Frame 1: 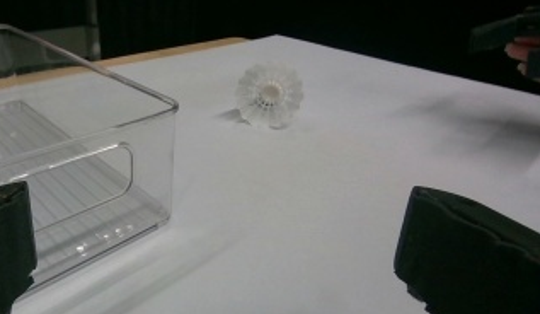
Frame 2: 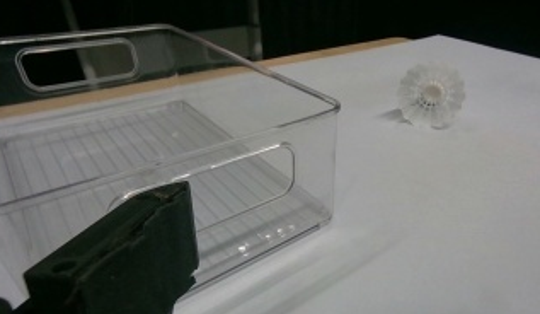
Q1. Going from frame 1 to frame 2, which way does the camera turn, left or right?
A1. left

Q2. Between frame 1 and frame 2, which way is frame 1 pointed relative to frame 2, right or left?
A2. right

